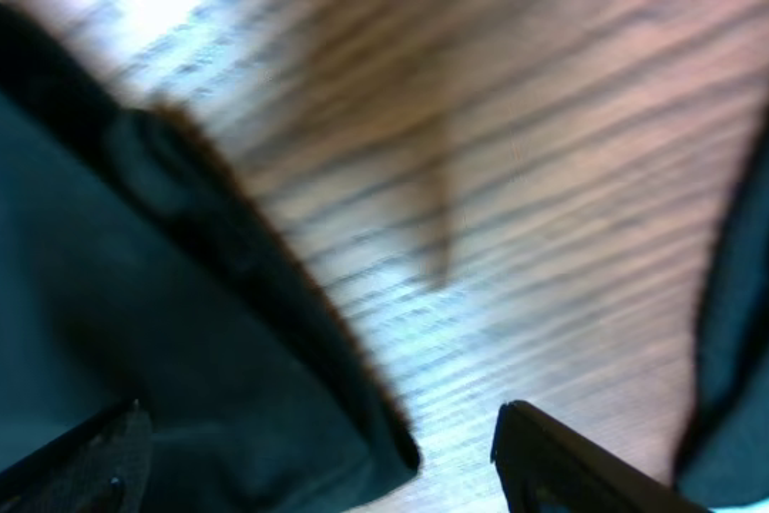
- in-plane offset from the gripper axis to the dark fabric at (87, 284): left 55 mm / up 20 mm
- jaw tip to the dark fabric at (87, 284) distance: 63 mm
